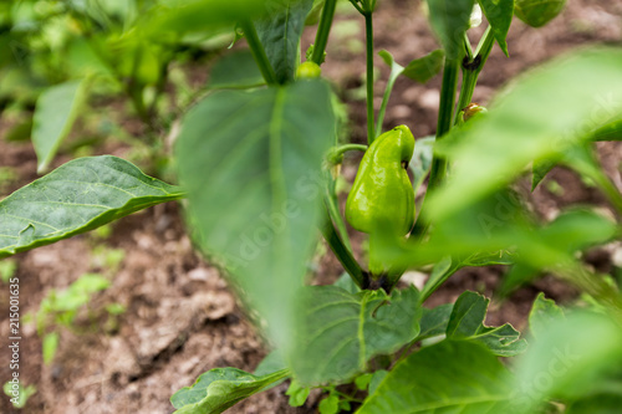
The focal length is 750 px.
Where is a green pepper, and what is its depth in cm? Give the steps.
Position in the image: (383, 192)
Edge pixels: (372, 277), (393, 128)
Size in pixels = √((393 − 372)² + (277 − 128)²) = 150 px
Real size ≈ 8.1 cm
Distance = focal length × real size / size in pixels = 750 × 8.1 / 150 = 40.5 cm
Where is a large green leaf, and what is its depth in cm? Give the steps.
Position in the image: (259, 188)
Edge pixels: (256, 91), (279, 347)
Size in pixels = √((279 − 256)² + (347 − 91)²) = 257 px
Real size ≈ 9.7 cm
Distance = focal length × real size / size in pixels = 750 × 9.7 / 257 = 28.3 cm
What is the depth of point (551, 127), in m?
0.24
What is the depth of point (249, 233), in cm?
27.2
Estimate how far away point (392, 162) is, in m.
0.40
